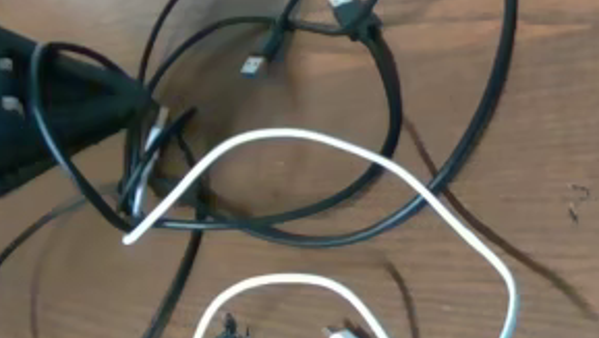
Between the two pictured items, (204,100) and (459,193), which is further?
(204,100)

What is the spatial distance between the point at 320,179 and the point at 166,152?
0.438ft

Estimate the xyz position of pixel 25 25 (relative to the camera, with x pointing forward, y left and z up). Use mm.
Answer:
(684, 256, 138)

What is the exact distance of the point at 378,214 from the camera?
0.294 m

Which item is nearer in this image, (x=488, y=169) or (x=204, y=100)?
(x=488, y=169)

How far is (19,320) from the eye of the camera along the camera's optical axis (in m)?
0.454

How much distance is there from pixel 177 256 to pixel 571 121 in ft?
0.728

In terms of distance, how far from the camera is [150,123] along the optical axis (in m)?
0.421

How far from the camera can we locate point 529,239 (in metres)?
0.240

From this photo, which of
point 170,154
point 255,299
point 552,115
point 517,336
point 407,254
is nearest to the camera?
point 517,336

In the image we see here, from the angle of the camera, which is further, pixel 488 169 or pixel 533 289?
pixel 488 169

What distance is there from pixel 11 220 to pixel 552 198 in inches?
16.04

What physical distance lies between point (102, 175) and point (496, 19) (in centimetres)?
27.8

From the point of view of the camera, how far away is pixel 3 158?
301mm

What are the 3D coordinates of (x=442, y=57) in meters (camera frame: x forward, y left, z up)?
(0.306, -0.067, 0.052)

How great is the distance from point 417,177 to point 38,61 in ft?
0.572

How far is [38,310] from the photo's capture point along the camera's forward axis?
445mm

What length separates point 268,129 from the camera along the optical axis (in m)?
0.364

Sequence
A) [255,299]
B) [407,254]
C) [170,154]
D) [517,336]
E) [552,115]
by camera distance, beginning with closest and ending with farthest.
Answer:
[517,336] < [552,115] < [407,254] < [255,299] < [170,154]

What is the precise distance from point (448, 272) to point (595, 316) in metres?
0.061

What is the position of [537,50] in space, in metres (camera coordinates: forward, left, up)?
(0.271, -0.101, 0.050)

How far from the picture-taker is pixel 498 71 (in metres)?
0.278

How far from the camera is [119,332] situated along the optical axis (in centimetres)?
38.1
